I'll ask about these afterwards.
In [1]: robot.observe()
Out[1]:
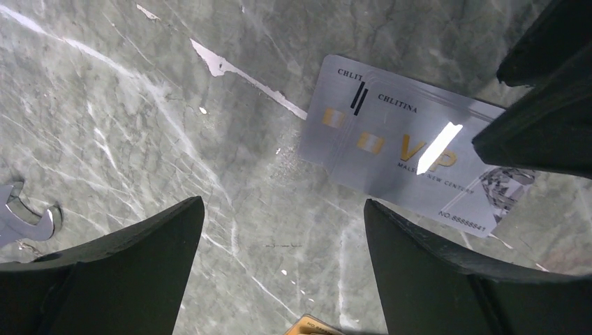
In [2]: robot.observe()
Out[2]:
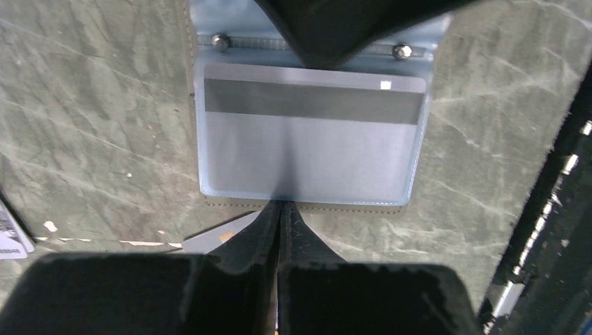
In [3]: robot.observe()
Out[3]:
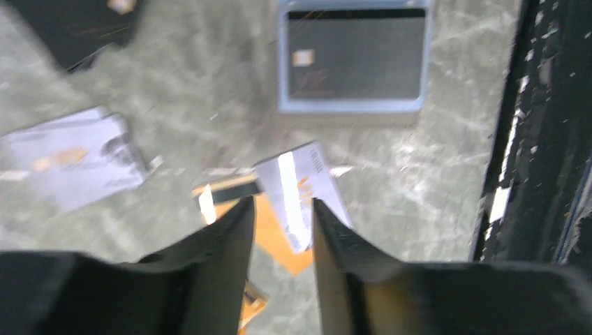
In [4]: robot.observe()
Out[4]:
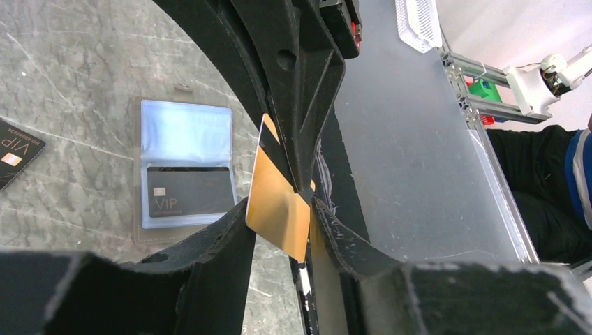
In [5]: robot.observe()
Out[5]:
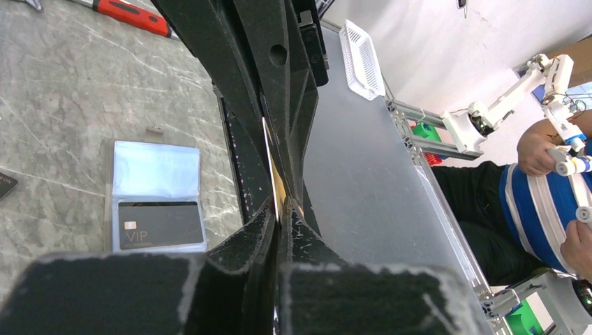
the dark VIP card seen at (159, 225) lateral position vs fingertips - Left 144 millimetres.
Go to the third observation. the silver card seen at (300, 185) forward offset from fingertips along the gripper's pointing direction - 59 millimetres.
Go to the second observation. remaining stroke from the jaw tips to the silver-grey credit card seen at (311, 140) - 10 millimetres.
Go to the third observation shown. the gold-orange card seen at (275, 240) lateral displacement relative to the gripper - Left 11 millimetres.
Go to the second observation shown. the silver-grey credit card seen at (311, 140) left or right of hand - Right.
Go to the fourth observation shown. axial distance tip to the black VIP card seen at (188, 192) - 96 millimetres.
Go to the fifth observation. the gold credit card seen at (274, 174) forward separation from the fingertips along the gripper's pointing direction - 15 millimetres.
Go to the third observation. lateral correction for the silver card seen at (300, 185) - Right 10 millimetres.
